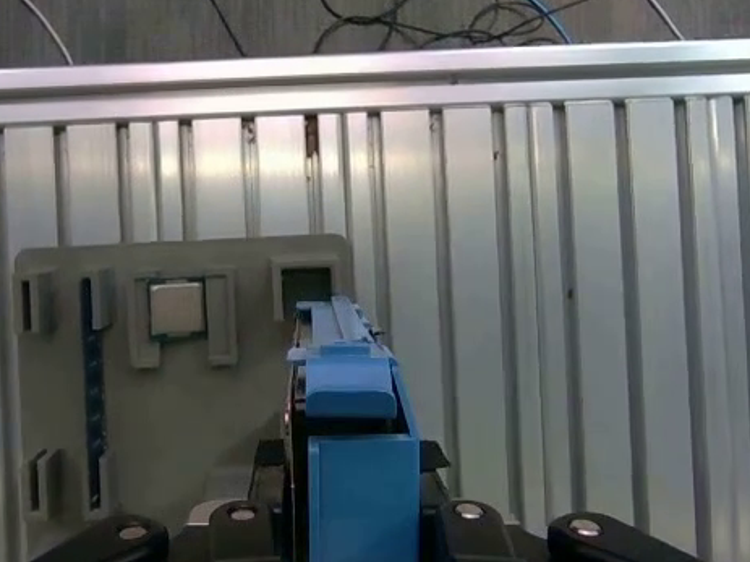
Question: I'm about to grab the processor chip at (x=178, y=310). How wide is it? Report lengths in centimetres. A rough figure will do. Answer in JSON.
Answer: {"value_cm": 3}

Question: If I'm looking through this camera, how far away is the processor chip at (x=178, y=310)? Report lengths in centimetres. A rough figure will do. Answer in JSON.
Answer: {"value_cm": 39}

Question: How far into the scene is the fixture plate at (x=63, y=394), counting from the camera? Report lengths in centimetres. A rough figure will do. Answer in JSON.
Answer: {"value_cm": 39}

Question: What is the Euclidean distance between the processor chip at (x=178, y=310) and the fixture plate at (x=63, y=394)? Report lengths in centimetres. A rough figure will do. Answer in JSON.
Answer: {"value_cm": 9}

